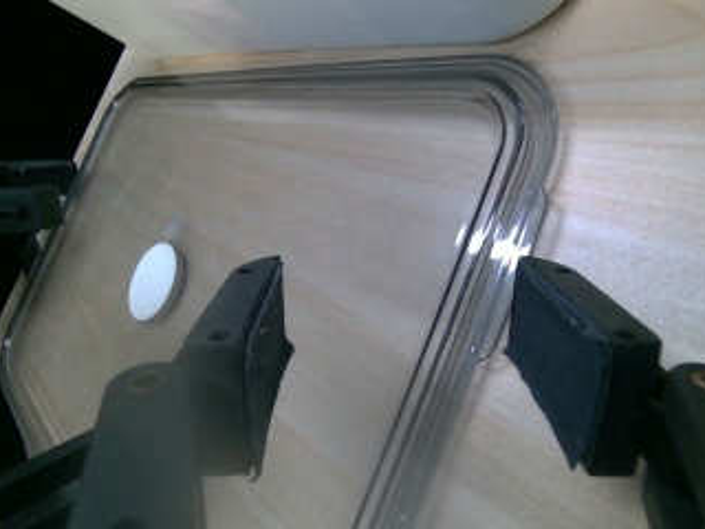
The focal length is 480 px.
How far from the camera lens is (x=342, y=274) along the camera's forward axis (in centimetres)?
14.7

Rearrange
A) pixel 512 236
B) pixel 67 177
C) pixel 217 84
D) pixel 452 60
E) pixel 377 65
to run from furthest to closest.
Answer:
pixel 67 177
pixel 217 84
pixel 377 65
pixel 452 60
pixel 512 236

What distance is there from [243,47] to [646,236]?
18.2 cm

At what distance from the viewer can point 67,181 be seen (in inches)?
12.45

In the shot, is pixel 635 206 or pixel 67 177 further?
pixel 67 177

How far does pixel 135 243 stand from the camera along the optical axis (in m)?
0.243

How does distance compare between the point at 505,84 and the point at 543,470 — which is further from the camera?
the point at 505,84

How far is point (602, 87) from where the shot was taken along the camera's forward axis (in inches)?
4.44

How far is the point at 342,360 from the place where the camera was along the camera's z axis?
0.137m

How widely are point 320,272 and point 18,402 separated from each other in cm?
23.9

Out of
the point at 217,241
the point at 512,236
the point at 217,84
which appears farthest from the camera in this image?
the point at 217,84

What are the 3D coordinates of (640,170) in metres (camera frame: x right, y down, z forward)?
(0.062, -0.020, 0.102)

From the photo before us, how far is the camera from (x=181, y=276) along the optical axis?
0.668 ft

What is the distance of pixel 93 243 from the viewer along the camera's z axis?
28.0cm

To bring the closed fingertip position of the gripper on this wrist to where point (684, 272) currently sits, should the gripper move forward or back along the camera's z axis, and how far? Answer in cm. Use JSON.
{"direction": "back", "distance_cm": 2.1}

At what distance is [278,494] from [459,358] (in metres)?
0.068

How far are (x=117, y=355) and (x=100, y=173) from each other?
0.143 m

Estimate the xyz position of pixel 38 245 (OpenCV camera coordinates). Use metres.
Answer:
(-0.226, -0.013, 0.345)

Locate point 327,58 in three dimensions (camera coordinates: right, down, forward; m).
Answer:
(-0.010, -0.079, 0.183)

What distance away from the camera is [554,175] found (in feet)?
0.374

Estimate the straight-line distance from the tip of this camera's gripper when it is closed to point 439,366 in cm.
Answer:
2.3

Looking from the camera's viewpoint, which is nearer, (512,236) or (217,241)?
(512,236)

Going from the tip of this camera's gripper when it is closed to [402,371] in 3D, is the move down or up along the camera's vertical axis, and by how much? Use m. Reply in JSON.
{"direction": "down", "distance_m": 0.021}

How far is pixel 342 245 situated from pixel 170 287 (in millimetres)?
89

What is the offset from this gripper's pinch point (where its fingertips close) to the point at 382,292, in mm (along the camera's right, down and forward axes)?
(-1, 2, 23)

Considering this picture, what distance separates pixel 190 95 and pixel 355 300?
0.175 meters

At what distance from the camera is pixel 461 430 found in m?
0.110
